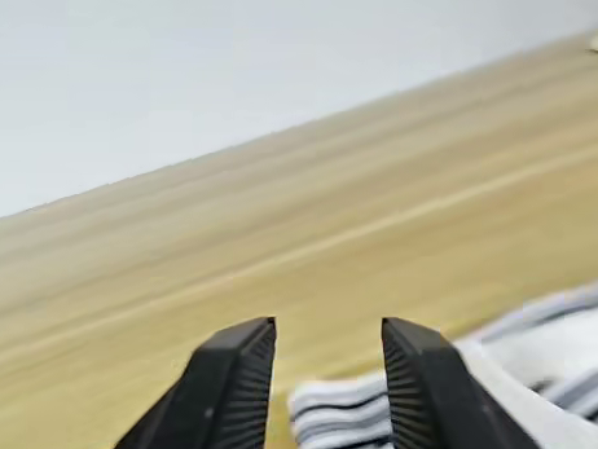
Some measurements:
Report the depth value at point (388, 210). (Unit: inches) approx. 13 in
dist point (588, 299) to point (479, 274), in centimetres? approx. 6 cm
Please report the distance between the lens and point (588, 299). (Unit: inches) approx. 8 in
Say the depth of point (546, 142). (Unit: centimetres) approx. 37 cm
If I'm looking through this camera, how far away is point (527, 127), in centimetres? approx. 41 cm
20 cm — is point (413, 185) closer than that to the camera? no
